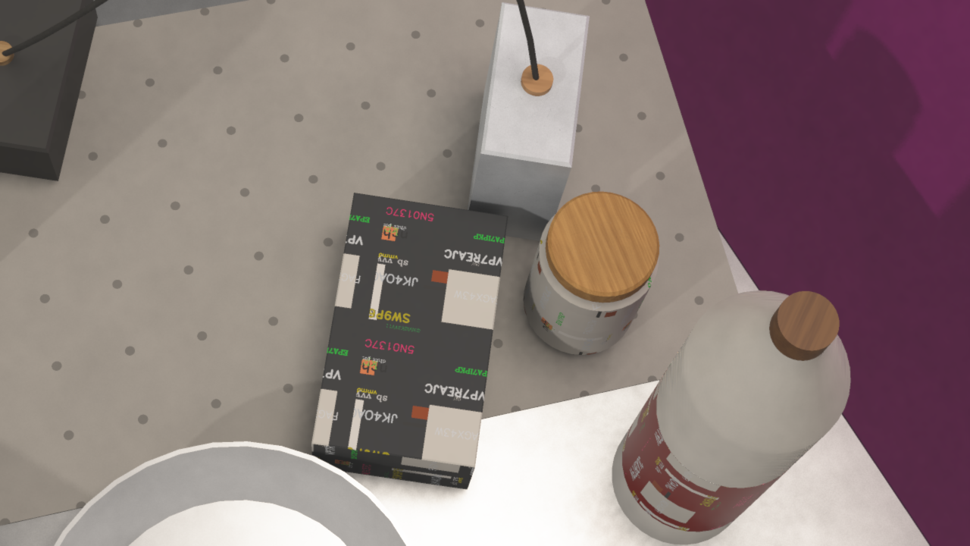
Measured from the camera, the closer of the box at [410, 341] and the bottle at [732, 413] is the bottle.
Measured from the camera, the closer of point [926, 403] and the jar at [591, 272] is the jar at [591, 272].
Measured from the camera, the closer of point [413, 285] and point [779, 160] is point [413, 285].
